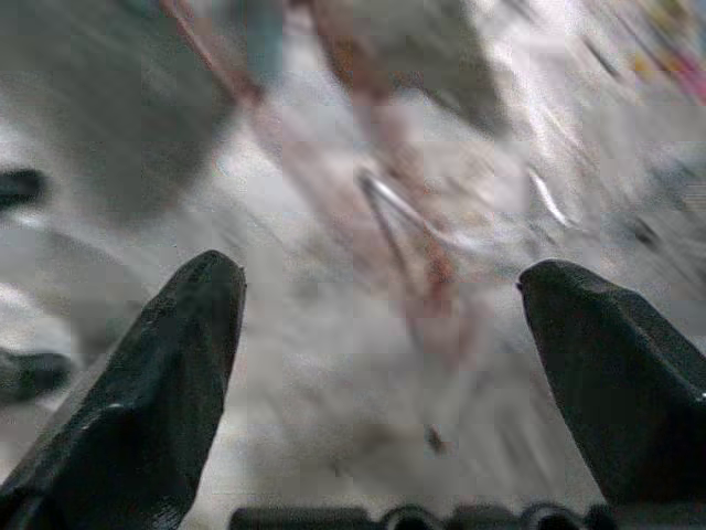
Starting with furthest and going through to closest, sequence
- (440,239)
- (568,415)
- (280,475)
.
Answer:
(440,239) → (280,475) → (568,415)

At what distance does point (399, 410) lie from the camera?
89.2cm

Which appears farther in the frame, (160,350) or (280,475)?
(280,475)

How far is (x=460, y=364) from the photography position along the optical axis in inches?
38.43

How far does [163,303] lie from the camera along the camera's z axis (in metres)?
0.08

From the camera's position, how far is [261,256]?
0.84 meters

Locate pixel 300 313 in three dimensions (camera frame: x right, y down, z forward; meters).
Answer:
(-0.098, 0.100, 0.844)

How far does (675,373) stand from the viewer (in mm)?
61

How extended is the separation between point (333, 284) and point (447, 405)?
1.155 ft

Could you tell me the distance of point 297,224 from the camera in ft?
2.87

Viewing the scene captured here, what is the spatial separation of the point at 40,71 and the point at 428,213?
2.652 feet

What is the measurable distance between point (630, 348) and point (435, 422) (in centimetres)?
91.5

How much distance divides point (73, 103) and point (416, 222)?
712 millimetres

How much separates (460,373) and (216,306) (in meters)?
0.95

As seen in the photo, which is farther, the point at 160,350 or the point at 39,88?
the point at 39,88

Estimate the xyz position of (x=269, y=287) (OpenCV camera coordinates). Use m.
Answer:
(-0.154, 0.052, 0.831)

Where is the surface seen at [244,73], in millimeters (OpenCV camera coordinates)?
(-215, -369, 889)

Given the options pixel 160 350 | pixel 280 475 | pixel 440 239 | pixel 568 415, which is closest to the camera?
pixel 160 350

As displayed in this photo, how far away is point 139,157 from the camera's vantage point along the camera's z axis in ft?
2.74

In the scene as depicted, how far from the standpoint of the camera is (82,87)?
0.84 meters

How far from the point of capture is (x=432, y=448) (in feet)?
2.97

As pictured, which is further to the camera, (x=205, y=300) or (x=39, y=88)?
(x=39, y=88)

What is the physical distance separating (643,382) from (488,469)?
1.02m
